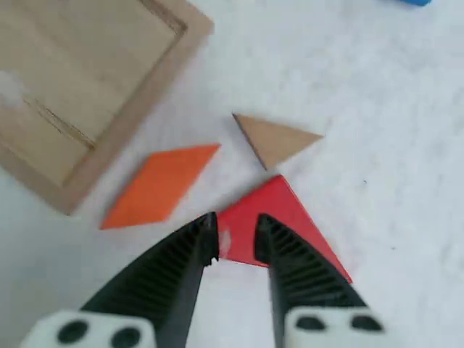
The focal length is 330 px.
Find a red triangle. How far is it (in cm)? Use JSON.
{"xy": [290, 210], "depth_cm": 18.3}
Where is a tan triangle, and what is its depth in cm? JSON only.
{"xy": [275, 140], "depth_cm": 18.3}
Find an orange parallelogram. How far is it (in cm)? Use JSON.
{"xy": [161, 185], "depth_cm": 18.1}
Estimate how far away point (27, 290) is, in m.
0.182
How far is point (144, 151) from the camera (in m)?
0.184
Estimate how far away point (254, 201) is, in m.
0.181
